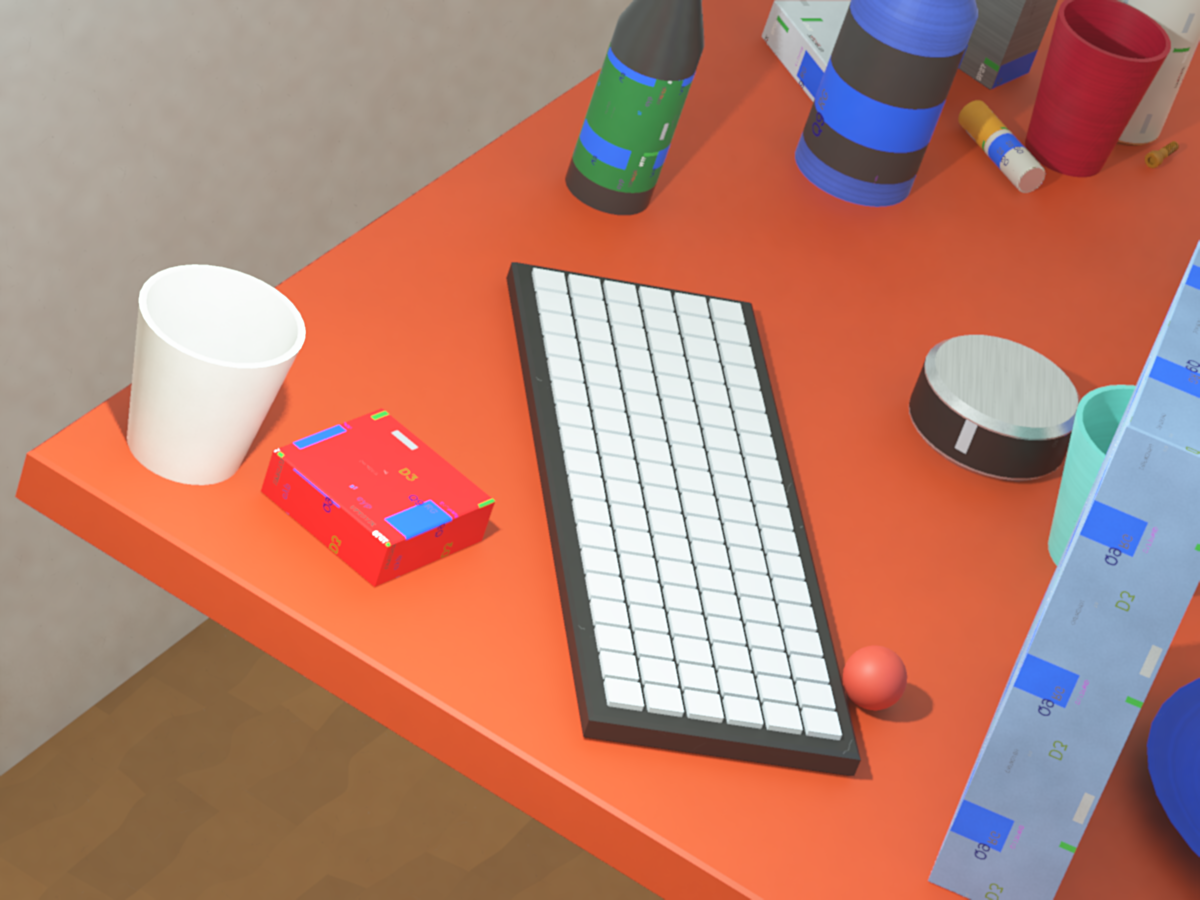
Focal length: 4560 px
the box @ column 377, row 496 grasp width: 0.3 feet
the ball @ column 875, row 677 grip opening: 0.1 feet
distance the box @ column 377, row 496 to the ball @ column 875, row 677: 0.8 feet
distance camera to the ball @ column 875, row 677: 6.9 feet
